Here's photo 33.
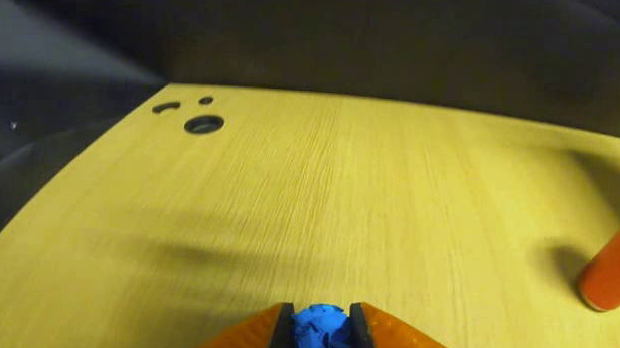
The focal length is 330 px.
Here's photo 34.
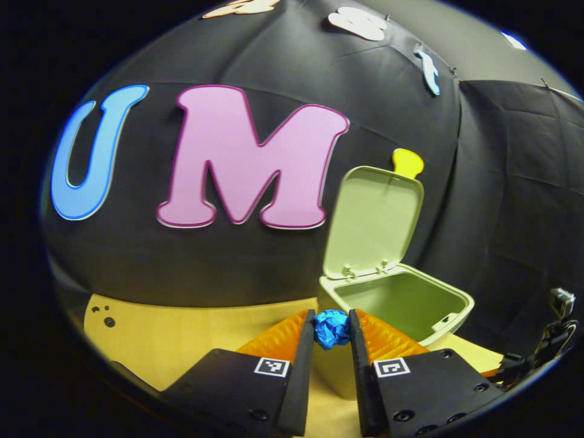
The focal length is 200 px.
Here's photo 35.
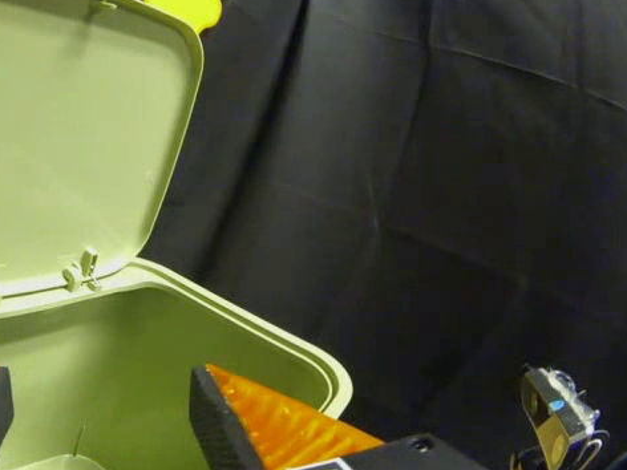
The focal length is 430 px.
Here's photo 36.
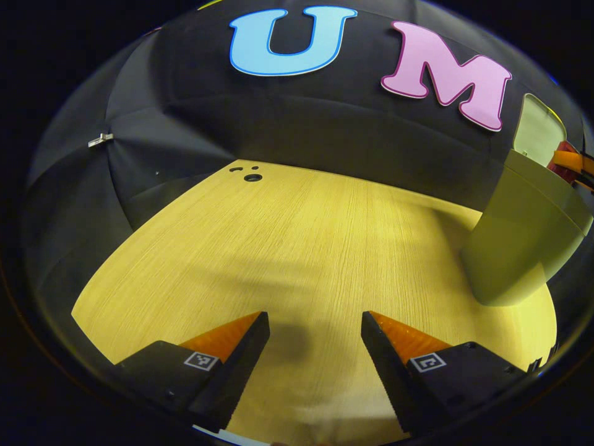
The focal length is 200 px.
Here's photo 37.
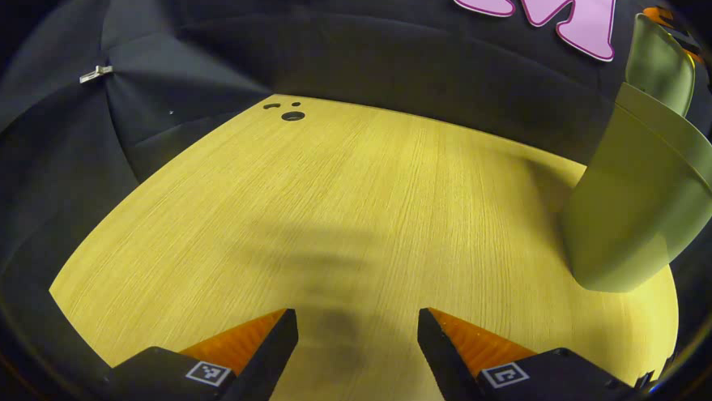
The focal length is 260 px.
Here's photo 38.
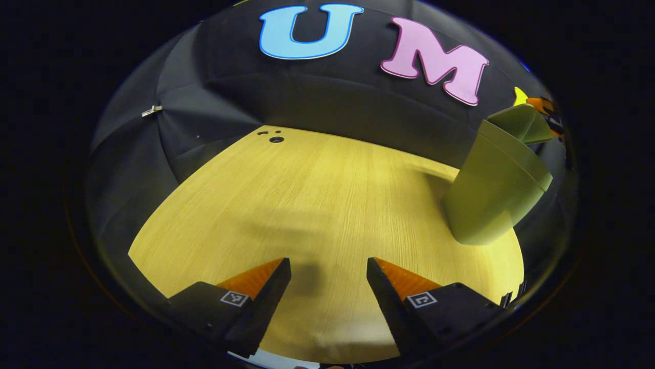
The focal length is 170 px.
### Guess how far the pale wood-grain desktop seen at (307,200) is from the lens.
approximately 343 mm

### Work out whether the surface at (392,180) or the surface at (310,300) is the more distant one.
the surface at (392,180)

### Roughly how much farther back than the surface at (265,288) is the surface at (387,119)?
approximately 392 mm

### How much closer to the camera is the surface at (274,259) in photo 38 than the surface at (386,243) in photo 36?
122 mm

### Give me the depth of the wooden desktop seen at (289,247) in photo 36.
approximately 337 mm

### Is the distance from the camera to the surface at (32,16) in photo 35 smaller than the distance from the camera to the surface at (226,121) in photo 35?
yes

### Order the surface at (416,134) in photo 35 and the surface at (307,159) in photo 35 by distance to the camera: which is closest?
the surface at (307,159) in photo 35

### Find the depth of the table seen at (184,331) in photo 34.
approximately 371 mm

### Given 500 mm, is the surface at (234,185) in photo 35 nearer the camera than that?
no

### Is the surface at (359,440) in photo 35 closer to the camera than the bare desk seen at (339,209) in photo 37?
yes

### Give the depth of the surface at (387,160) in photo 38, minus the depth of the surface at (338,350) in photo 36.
320 mm

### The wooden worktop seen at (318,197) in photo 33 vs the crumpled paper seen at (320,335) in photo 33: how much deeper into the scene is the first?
approximately 169 mm

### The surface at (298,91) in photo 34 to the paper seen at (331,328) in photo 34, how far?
approximately 453 mm

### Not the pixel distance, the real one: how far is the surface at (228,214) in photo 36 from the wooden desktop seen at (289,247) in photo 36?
approximately 165 mm

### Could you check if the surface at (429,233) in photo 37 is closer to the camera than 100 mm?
no

